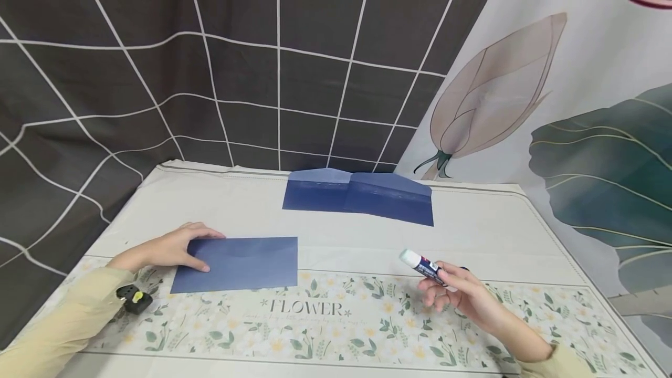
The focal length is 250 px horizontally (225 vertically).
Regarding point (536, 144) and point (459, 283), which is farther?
point (536, 144)

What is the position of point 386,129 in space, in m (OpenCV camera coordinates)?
(0.122, -0.148, 0.555)

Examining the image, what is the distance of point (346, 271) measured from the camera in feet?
1.581

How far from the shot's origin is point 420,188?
645 mm

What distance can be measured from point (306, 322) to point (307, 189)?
332 mm

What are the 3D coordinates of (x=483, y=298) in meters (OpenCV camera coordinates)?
(0.203, 0.164, 0.331)

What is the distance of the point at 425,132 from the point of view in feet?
1.874

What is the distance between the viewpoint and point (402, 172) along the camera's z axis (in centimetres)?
66.7

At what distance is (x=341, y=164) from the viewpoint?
652 millimetres

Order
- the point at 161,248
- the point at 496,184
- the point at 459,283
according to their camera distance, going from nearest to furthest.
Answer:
the point at 459,283 → the point at 161,248 → the point at 496,184

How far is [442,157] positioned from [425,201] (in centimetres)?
13.7

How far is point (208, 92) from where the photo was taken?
1.580 ft

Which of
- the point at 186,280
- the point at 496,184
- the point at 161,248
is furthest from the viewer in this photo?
the point at 496,184

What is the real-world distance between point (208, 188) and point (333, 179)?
312 mm

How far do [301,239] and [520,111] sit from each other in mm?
546

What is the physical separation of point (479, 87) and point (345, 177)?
0.362 metres

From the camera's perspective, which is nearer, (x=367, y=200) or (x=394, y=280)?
(x=394, y=280)

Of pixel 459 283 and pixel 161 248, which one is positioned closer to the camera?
pixel 459 283

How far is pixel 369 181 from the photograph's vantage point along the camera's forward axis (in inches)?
25.69

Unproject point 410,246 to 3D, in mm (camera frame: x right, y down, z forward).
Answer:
(168, 137, 528)

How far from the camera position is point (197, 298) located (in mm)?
420

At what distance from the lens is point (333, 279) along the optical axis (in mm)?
466

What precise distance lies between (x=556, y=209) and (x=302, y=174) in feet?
2.113
